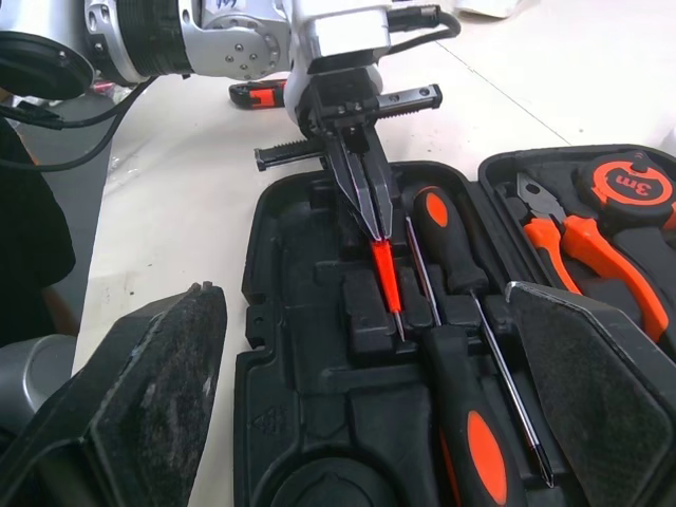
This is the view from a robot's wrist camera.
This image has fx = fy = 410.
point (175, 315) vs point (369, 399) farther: point (369, 399)
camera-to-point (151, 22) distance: 26.3 cm
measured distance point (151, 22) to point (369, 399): 26.1 cm
